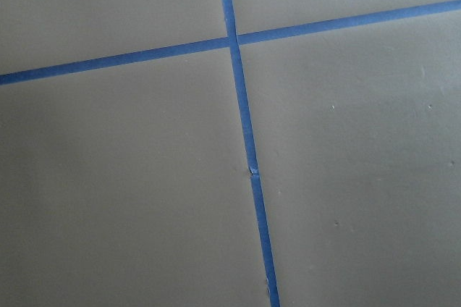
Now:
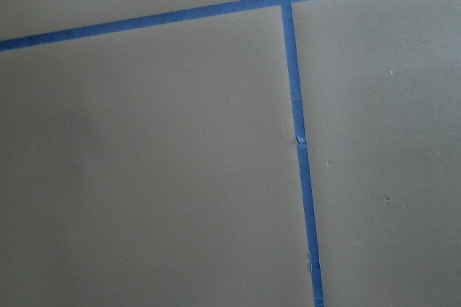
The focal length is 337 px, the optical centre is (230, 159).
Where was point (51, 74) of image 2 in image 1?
[8, 114]
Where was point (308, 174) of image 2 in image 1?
[262, 203]
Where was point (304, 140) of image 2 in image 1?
[256, 171]
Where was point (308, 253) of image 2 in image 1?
[266, 279]
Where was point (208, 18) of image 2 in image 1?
[162, 59]
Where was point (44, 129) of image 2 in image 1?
[2, 168]
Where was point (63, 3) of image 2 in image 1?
[20, 46]
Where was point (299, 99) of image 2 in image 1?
[250, 133]
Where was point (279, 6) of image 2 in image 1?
[228, 48]
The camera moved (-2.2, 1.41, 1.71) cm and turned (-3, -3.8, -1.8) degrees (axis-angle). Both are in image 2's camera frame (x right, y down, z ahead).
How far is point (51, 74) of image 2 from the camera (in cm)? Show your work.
Same point in image 1: (8, 114)
Lens distortion: small
Without the rotation = (8, 114) rotated by (3, 3.8, 1.8) degrees = (39, 92)
Shift in y = 92 - 74 = 18 px
Pixels from centre = 92 - 159 = -67 px
Depth = (focal length * move down - pixels from centre * move ahead) / shift = (337 * 1.41 - (-67) * 1.71) / 18 = (475.17 - (-114.57)) / 18 = 589.74 / 18 = 32.8 cm
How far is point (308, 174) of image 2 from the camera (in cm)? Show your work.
Same point in image 1: (262, 203)
Lens distortion: small
Without the rotation = (262, 203) rotated by (3, 3.8, 1.8) degrees = (283, 187)
Shift in x = 283 - 308 = -25 px
Pixels from centre = 283 - 230 = 53 px
Depth = (focal length * move right - pixels from centre * move ahead) / shift = (337 * (-2.2) - 53 * 1.71) / (-25) = (-741.4 - 90.63) / (-25) = -832.03 / (-25) = 33.3 cm
